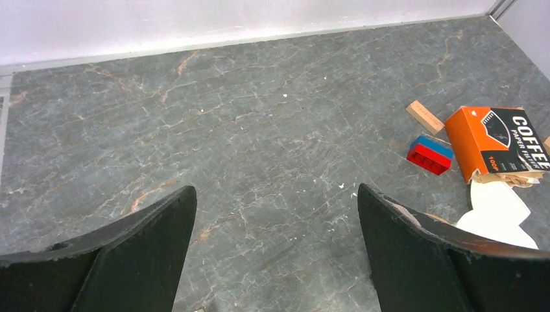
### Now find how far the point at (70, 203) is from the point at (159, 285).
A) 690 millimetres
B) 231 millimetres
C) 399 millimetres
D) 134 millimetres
C

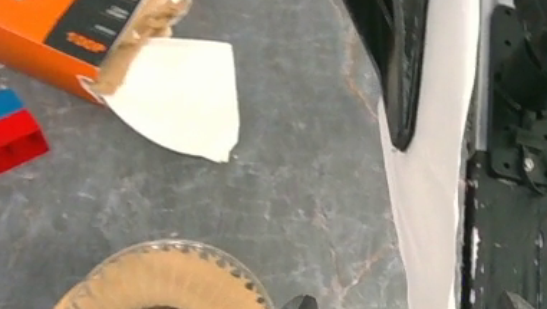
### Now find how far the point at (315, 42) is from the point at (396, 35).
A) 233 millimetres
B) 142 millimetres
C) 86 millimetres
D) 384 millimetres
D

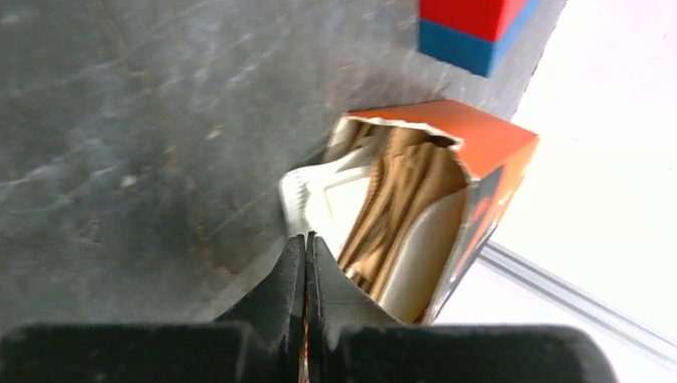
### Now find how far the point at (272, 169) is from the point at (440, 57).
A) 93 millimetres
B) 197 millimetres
A

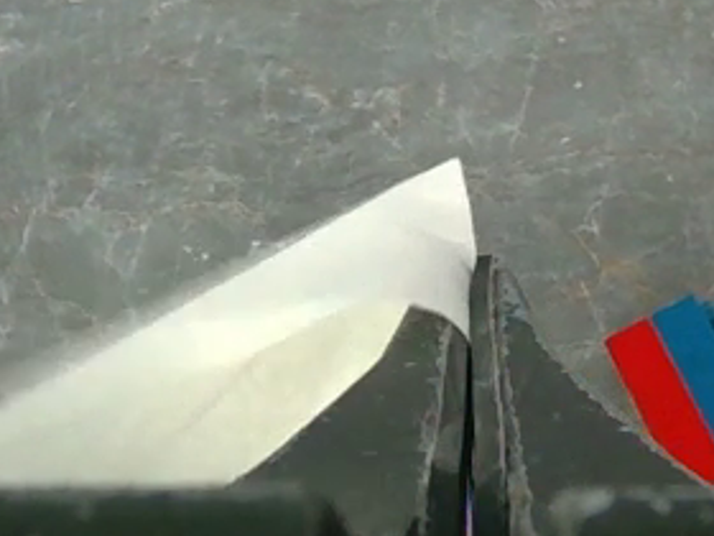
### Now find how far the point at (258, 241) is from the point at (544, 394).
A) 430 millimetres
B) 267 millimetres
A

